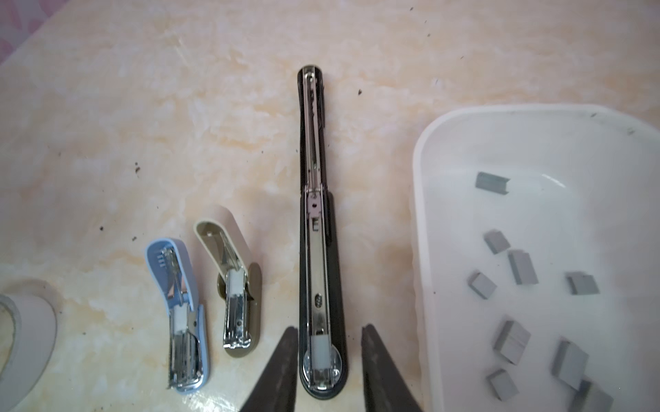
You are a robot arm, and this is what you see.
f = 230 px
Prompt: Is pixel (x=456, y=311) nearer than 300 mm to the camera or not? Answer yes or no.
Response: yes

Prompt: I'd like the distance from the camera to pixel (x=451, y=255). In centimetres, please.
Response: About 19.2 cm.

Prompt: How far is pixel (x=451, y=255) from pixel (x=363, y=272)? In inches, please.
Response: Somewhere around 2.9 in.

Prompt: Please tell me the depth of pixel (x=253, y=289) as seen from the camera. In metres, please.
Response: 0.187 m from the camera.

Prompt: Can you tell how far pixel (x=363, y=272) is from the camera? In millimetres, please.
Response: The camera is 197 mm from pixel (x=363, y=272).

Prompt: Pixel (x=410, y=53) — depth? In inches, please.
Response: Somewhere near 11.3 in.

